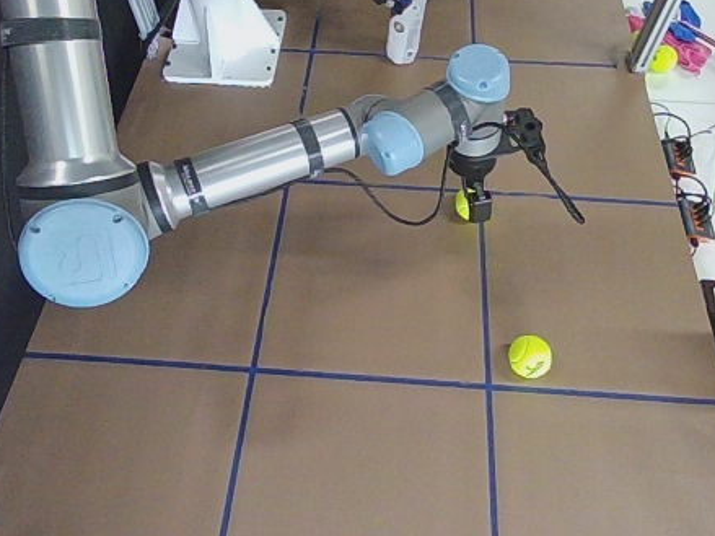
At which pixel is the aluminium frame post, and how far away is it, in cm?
(666, 4), 128.2 cm
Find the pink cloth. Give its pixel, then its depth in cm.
(694, 56), 160.2 cm
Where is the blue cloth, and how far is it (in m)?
(689, 17), 1.701 m
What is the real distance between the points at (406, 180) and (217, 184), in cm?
56.2
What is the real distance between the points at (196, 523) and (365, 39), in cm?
110.4
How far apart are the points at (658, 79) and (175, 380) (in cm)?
136.9
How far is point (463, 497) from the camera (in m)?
0.911
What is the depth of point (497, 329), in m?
1.063
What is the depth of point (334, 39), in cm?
150.3
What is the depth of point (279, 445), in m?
0.954
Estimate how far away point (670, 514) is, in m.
0.897
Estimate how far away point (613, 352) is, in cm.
103.9
